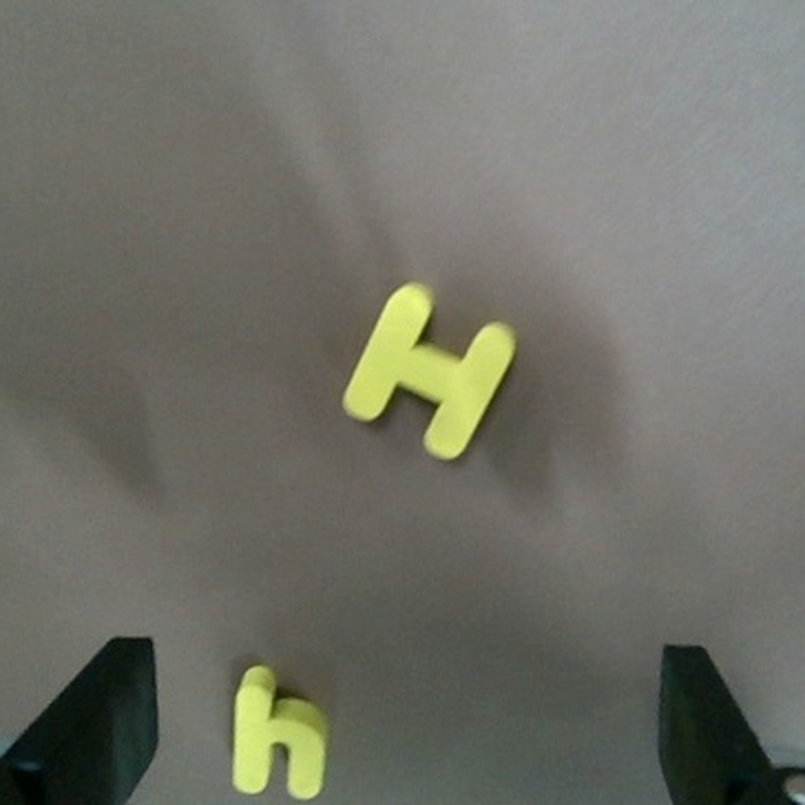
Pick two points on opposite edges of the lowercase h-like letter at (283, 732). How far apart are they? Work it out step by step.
Real size ~ 2.5 cm
Endpoints: (233, 732), (328, 732)
Size in the image = 328 - 233 = 95 px
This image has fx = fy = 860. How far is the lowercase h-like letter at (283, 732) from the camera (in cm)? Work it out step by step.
Depth = focal length * real size / size in the image = 860 * 2.5 / 95 = 22.6 cm
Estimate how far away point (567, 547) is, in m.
0.20
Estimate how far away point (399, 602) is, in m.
0.21
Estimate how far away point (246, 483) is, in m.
0.21
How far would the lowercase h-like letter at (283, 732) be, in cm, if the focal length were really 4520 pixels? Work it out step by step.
Depth = focal length * real size / size in the image = 4520 * 2.5 / 95 = 118.9 cm
